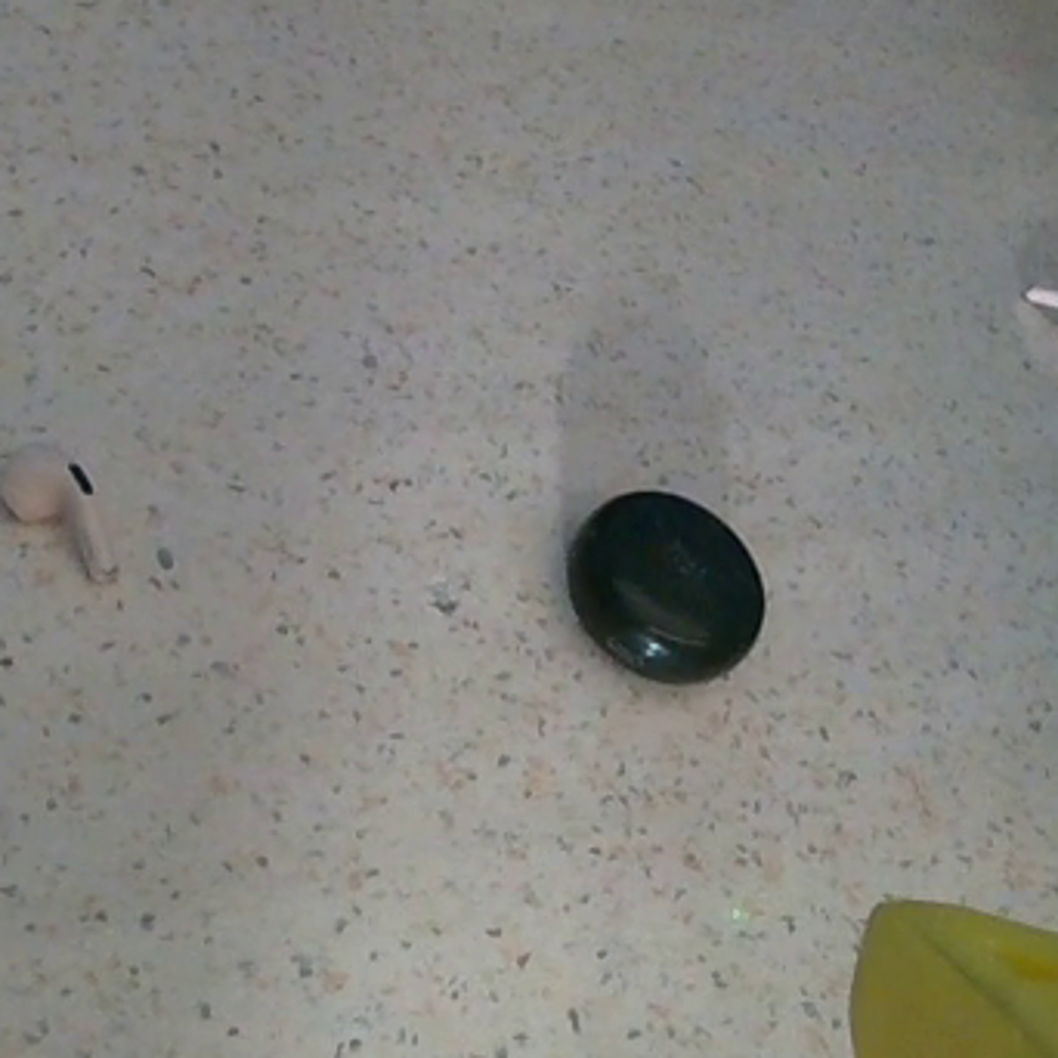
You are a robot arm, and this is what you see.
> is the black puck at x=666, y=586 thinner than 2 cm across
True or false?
False
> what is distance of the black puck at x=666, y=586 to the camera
27.7 cm
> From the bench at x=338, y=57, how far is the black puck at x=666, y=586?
21.7 cm
